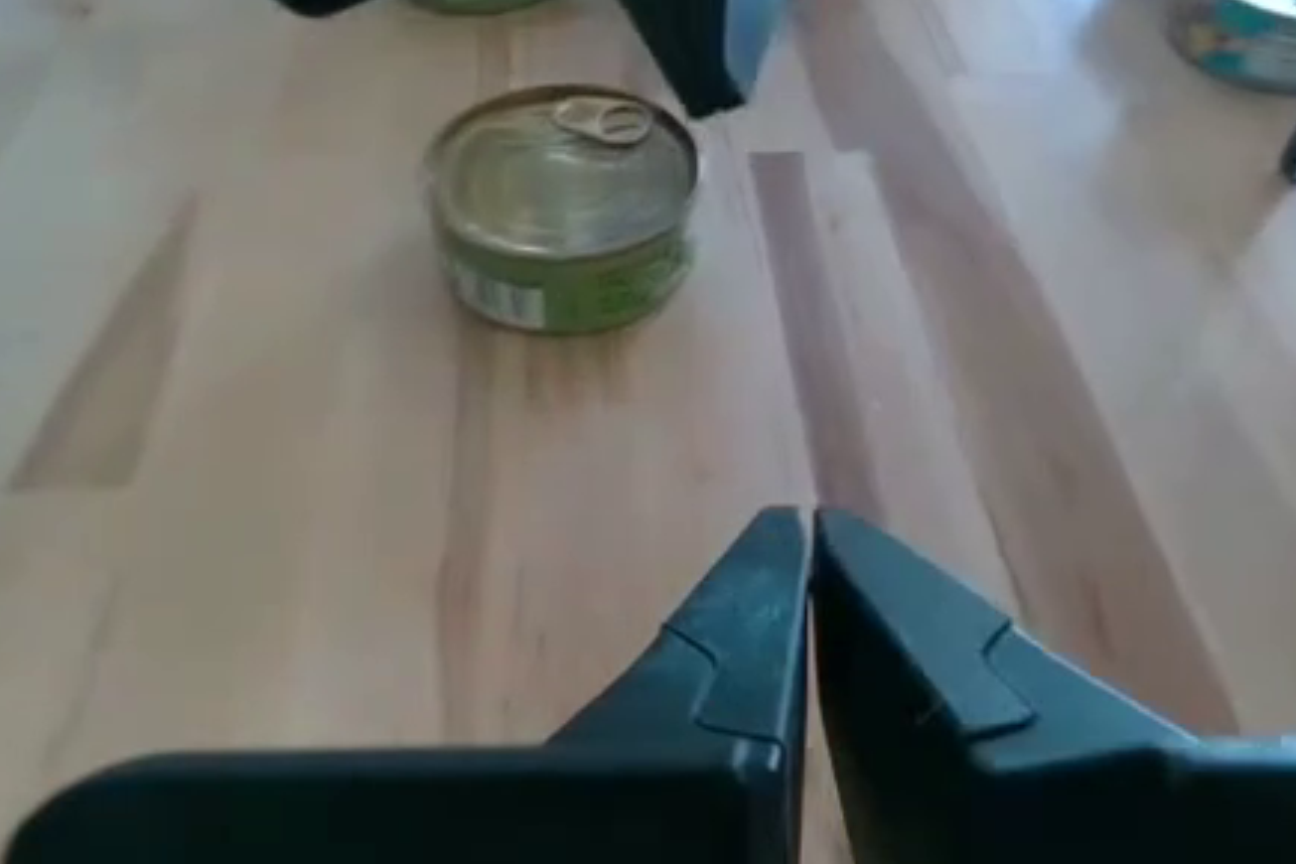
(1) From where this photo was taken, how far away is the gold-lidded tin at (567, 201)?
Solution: 11.3 inches
